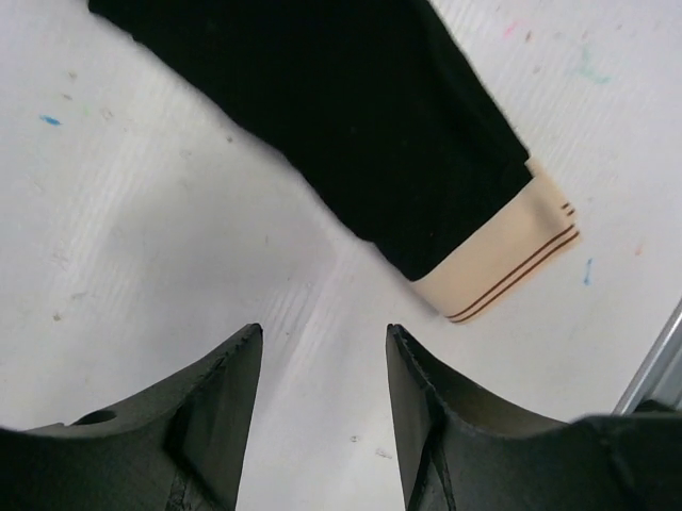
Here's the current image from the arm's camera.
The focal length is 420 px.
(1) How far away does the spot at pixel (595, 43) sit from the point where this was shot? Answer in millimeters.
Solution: Around 201 mm
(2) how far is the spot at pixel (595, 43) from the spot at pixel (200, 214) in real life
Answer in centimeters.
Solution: Around 20.4 cm
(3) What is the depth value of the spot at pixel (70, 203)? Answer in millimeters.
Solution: Around 157 mm
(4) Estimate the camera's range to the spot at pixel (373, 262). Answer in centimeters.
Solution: Around 19.8 cm
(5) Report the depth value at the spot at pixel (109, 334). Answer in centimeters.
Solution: Around 17.4 cm
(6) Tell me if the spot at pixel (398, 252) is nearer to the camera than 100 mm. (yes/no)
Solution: No
